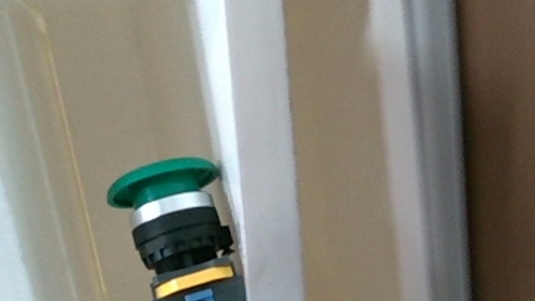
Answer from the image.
The longest visible dimension of the green-capped button is 33 mm.
The green-capped button sits 159 mm from the camera.
